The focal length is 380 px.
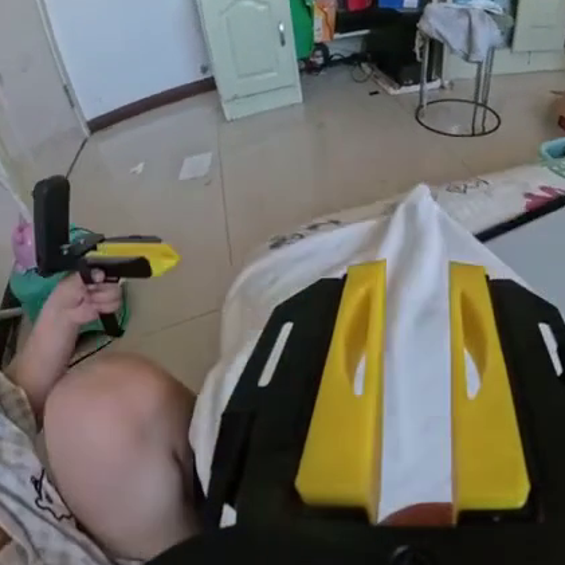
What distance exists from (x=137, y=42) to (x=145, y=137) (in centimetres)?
62.0

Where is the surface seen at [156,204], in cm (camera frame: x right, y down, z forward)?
(-55.3, -32.0, 162.3)

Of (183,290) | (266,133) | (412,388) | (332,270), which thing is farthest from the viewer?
(266,133)

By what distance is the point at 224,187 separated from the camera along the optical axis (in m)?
1.571

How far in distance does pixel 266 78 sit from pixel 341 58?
735 millimetres

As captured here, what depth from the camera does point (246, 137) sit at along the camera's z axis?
181.8 centimetres

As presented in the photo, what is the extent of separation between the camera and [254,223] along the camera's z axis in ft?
4.525

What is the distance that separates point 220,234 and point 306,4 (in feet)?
4.371

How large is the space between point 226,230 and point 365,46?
1.670 m

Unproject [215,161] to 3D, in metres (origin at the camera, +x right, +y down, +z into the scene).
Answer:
(-0.328, -0.540, 1.728)

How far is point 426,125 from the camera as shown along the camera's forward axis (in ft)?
5.171

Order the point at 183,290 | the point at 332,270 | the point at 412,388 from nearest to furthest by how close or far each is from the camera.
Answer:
1. the point at 412,388
2. the point at 332,270
3. the point at 183,290

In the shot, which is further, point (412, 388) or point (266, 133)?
point (266, 133)

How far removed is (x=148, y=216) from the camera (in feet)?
5.175

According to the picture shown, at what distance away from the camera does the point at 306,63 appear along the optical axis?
221.6cm

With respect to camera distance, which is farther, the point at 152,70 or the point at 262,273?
the point at 152,70

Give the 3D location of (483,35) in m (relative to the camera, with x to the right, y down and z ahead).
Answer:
(0.671, -0.931, 1.077)

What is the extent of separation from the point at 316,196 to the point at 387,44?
4.059 ft

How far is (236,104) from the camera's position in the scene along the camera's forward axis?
191.2cm

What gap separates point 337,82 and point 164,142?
3.401ft

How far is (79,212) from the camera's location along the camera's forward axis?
1.770 meters

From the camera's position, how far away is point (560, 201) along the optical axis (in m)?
0.417

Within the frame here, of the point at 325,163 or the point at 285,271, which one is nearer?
the point at 285,271
